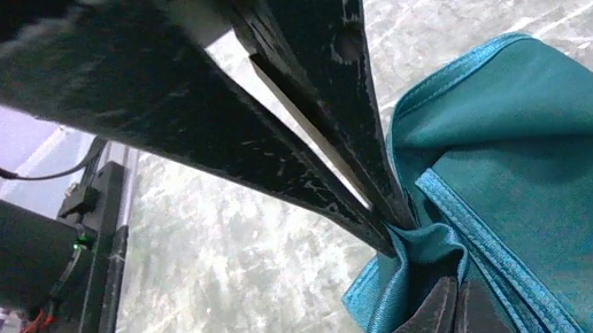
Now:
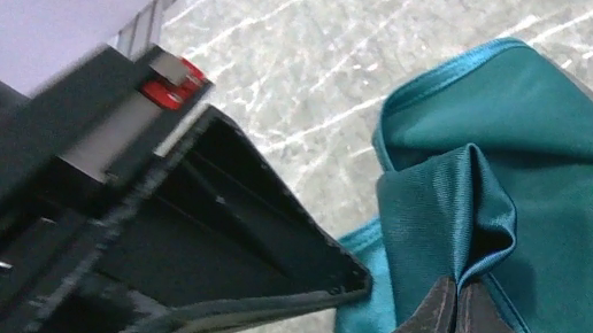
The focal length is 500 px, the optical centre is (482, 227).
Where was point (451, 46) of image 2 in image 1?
[447, 54]
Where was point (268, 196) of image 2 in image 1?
moved
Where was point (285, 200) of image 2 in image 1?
moved
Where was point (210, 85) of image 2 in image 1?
moved
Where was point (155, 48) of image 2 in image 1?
moved
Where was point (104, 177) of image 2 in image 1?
moved
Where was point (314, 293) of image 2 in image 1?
moved
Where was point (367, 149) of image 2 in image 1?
hidden
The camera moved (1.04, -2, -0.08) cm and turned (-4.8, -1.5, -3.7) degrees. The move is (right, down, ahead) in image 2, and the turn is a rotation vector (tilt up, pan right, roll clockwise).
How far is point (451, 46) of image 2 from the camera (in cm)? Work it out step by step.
Match in image 1: (447, 54)
Lens distortion: small
Corrected for the turn = (447, 54) rotated by (4.8, 1.5, 3.7) degrees = (472, 4)
Disparity in y = 4 - 46 = -42 px
Pixels from centre = 4 - 227 = -223 px
Depth = (focal length * move down - pixels from centre * move ahead) / disparity = (500 * (-2) - (-223) * (-0.08)) / (-42) = (-1000 - 17.84) / (-42) = -1017.84 / (-42) = 24.2 cm
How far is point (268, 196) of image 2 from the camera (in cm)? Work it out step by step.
Match in image 1: it moved, so can't triangulate
Depth by eye ~ 16.1 cm
